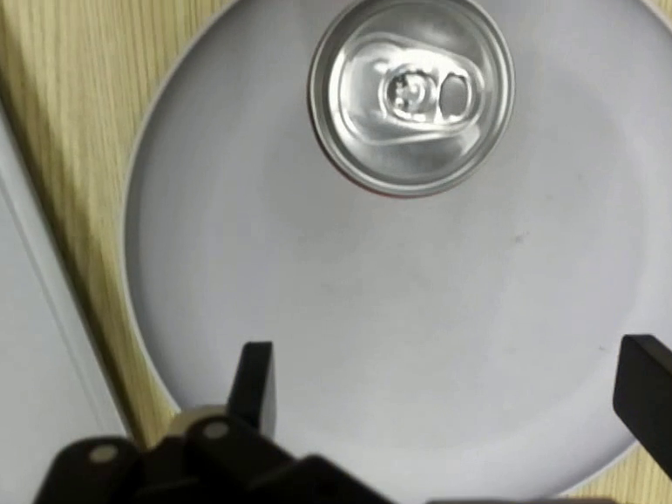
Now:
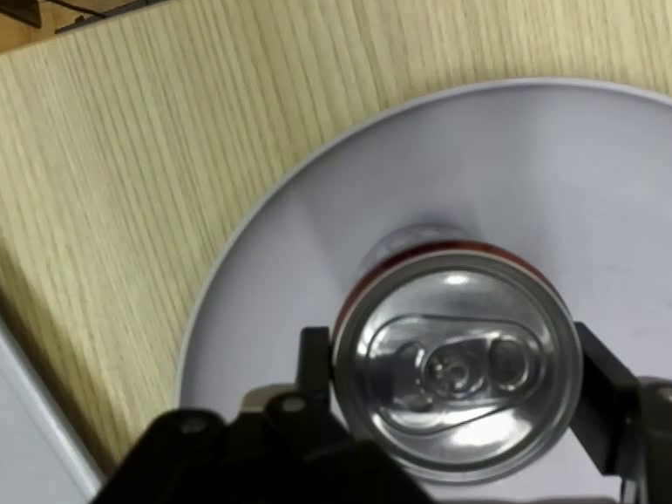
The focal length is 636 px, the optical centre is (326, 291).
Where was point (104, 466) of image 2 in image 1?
[44, 212]
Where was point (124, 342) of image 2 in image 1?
[90, 93]
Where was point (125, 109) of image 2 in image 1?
out of view
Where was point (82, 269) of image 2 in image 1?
[63, 8]
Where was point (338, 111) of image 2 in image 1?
out of view
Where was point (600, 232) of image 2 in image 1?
[543, 95]
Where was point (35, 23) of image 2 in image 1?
out of view
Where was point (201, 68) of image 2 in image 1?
out of view
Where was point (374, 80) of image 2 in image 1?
out of view
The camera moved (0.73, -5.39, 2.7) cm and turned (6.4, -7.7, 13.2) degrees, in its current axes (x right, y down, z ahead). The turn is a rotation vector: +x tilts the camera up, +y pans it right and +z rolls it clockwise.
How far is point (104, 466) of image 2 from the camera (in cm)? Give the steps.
Match in image 1: (44, 212)
Lens distortion: small
Without the rotation = (44, 212) rotated by (-6.4, 7.7, -13.2) degrees = (139, 338)
Disparity in y = 338 - 466 = -128 px
Pixels from centre = 338 - 291 = 47 px
Depth = (focal length * move down - pixels from centre * move ahead) / disparity = (636 * (-5.39) - 47 * 2.7) / (-128) = (-3428.04 - 126.9) / (-128) = -3554.94 / (-128) = 27.8 cm
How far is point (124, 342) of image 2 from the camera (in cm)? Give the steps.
Match in image 1: (90, 93)
Lens distortion: small
Without the rotation = (90, 93) rotated by (-6.4, 7.7, -13.2) degrees = (159, 220)
Disparity in y = 220 - 342 = -122 px
Pixels from centre = 220 - 291 = -71 px
Depth = (focal length * move down - pixels from centre * move ahead) / disparity = (636 * (-5.39) - (-71) * 2.7) / (-122) = (-3428.04 - (-191.7)) / (-122) = -3236.34 / (-122) = 26.5 cm
